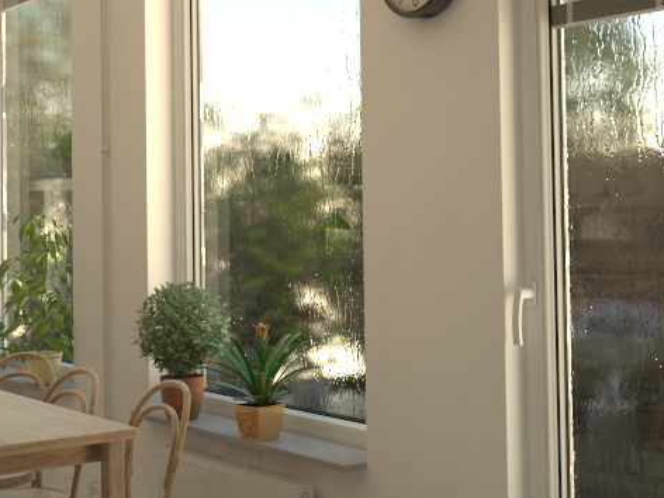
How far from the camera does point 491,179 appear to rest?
3.61 metres

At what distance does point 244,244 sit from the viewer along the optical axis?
16.7 ft

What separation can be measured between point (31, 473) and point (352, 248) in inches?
57.3

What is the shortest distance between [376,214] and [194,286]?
1567 mm

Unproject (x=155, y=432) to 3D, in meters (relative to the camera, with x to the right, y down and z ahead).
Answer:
(-0.75, 0.77, 5.37)

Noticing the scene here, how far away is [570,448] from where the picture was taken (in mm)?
3559

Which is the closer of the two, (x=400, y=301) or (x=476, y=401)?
(x=476, y=401)

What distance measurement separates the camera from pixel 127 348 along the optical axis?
5579 millimetres

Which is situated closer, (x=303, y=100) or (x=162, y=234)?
(x=303, y=100)

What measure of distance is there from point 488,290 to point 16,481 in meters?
2.00

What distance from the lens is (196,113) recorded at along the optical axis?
539 cm

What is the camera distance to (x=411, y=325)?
3940 mm

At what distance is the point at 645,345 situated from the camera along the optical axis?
3321mm

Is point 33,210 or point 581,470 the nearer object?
point 581,470

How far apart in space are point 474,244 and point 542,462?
2.15ft

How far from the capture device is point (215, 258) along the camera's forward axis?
5275mm

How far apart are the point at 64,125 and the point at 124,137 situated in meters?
1.09

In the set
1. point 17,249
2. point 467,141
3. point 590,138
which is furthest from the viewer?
point 17,249

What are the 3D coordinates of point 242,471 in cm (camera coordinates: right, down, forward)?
(-32, 81, 460)

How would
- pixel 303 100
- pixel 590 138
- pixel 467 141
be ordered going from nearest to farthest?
pixel 590 138, pixel 467 141, pixel 303 100

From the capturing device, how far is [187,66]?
5403 millimetres

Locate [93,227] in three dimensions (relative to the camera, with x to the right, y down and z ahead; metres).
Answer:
(-1.10, -0.10, 5.84)

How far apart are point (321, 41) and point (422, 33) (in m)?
0.83
